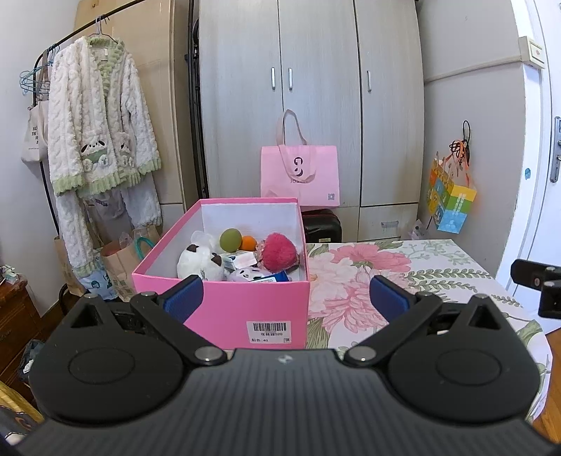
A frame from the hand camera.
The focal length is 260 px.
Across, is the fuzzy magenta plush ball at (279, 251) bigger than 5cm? yes
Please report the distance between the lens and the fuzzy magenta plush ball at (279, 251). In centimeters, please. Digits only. 42.2
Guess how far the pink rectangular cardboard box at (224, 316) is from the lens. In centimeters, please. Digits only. 27.0
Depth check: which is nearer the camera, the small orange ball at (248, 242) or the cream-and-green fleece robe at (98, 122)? small orange ball
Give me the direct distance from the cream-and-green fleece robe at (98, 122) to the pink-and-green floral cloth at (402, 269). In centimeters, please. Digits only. 105.3
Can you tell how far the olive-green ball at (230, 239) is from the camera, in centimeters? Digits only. 46.2
